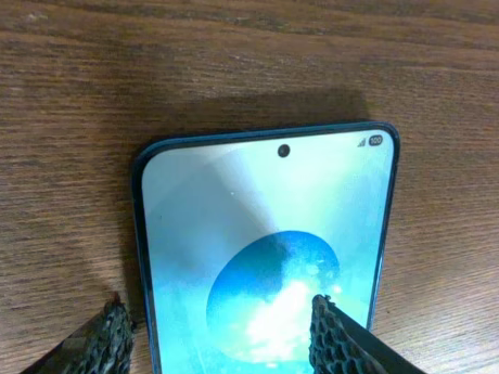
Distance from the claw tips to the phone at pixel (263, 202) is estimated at 3 cm.
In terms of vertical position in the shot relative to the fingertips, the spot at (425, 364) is further down.
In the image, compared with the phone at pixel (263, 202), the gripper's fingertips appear lower.
